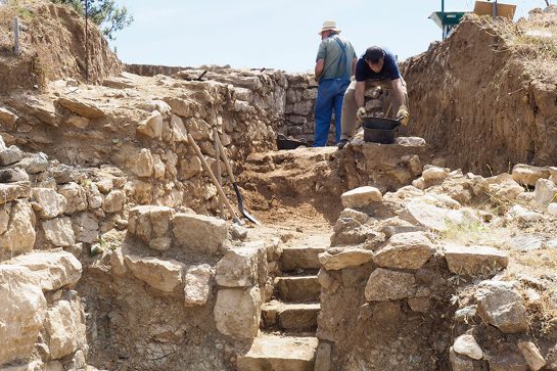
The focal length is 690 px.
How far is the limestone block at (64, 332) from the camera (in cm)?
432.4
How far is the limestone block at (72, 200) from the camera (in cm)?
495.3
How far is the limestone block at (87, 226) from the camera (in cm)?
509.8
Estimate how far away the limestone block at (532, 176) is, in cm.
589.5
